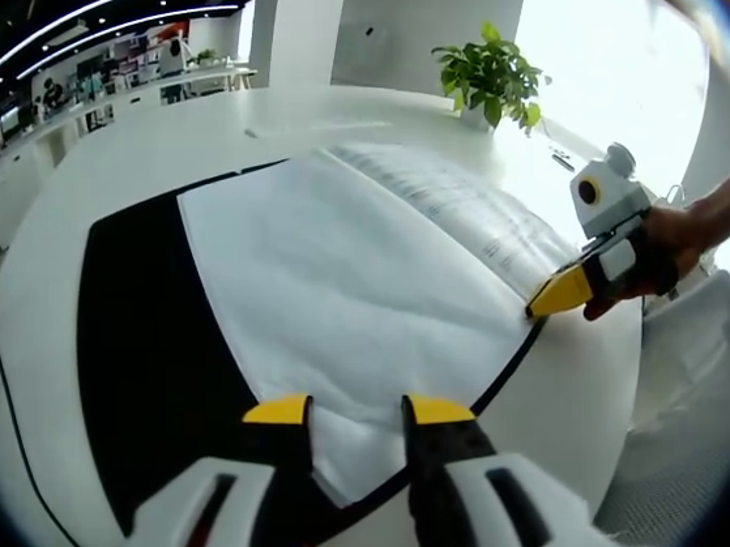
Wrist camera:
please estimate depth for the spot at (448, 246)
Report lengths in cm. 21.6 centimeters
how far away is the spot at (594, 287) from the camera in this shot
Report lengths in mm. 141 millimeters
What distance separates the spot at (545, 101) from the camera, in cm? 163.0 centimeters
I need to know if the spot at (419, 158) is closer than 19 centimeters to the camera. No
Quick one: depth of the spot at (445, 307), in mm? 173 millimeters
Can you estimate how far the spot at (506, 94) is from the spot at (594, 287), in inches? 29.2 inches
